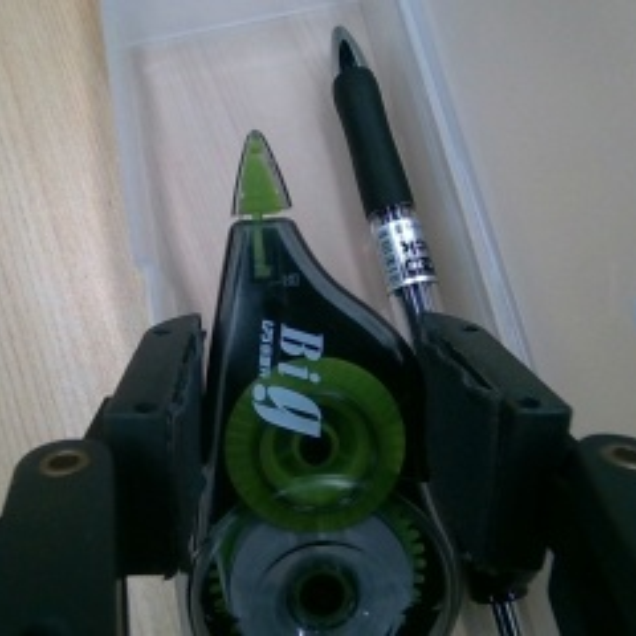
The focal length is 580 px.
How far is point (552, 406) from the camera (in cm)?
7.0
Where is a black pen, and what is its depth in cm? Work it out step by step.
Location: (377, 165)
Edges: (358, 189), (403, 175)
Size in pixels = √((403 − 358)² + (189 − 175)²) = 47 px
Physical size ≈ 1.1 cm
Depth = focal length × physical size / size in pixels = 580 × 1.1 / 47 = 13.6 cm
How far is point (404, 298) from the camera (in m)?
0.133
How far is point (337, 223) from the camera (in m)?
0.145
